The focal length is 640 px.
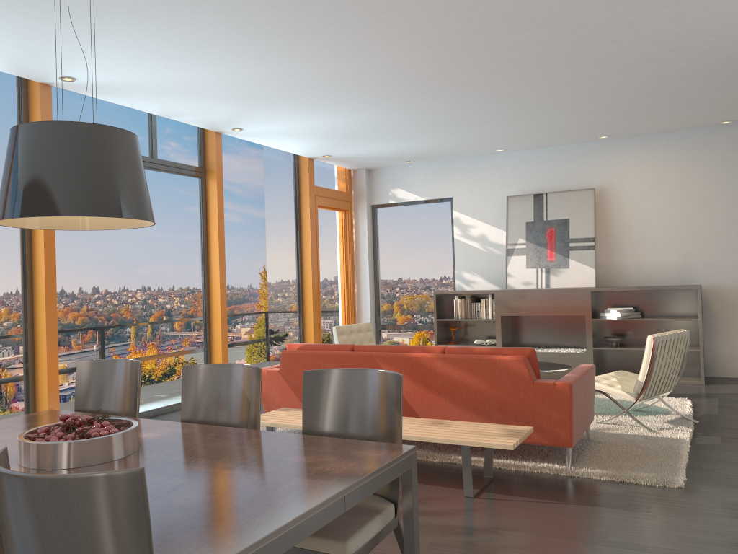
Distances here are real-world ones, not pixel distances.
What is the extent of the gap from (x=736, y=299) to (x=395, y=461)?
23.7 ft

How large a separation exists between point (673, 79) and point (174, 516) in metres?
5.99

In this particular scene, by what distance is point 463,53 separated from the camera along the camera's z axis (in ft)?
16.9

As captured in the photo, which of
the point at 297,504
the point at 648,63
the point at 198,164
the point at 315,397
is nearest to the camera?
the point at 297,504

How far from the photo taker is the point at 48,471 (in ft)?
7.39

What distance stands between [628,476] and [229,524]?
324cm

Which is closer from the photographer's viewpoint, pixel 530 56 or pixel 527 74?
pixel 530 56

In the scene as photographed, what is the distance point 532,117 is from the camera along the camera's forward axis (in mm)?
7301

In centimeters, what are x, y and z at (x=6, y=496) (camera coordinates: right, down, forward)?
(-77, 48, 136)

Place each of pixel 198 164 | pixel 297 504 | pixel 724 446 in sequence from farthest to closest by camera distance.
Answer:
pixel 198 164 → pixel 724 446 → pixel 297 504

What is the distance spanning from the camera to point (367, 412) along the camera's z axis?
2.72m

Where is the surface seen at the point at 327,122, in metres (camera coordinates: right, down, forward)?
(-0.47, -1.68, 7.23)

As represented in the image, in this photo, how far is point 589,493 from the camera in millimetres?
3912

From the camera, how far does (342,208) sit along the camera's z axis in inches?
394

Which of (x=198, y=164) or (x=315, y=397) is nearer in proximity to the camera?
(x=315, y=397)

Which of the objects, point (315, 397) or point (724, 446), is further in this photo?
point (724, 446)

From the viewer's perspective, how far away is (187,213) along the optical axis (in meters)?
7.28

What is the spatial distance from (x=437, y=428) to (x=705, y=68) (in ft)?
13.5

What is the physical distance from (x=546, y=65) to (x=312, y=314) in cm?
496

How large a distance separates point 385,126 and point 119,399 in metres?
4.95

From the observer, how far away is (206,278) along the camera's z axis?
24.5 feet

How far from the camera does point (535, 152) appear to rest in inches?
358

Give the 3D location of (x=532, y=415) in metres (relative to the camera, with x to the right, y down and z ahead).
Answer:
(1.11, 0.98, 4.35)
